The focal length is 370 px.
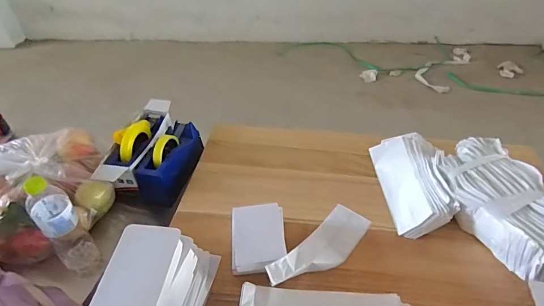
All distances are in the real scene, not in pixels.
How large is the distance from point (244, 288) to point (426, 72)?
1862 mm

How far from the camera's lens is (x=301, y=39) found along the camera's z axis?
102.49 inches

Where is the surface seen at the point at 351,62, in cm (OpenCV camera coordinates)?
(46.5, -53.1, 219.1)

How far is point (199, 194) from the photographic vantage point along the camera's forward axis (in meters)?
0.815

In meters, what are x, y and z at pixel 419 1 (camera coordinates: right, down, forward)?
(0.913, -0.937, 2.304)

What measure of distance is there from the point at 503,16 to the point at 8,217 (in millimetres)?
2637

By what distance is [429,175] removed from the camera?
2.413 ft

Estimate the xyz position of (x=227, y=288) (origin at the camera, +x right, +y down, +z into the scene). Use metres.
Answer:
(-0.078, 0.237, 0.654)

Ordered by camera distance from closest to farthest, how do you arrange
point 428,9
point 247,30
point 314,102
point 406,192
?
point 406,192, point 314,102, point 428,9, point 247,30

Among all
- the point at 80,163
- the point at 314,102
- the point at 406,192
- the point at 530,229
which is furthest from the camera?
the point at 314,102

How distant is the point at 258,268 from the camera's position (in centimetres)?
61.7

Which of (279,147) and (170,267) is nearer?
(170,267)

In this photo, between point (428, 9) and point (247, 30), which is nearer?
point (428, 9)

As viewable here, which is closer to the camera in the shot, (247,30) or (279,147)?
(279,147)

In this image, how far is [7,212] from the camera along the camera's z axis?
0.722 m

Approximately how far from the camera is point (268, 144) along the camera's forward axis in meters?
0.914

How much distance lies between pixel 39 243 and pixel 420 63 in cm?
206.3

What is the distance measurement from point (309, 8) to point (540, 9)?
137.7 cm

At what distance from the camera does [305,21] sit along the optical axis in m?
2.549

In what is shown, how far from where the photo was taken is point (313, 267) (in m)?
0.642

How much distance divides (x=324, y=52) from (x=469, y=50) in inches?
34.33

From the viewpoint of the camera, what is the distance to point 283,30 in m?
2.605

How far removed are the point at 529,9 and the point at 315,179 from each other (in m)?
2.166
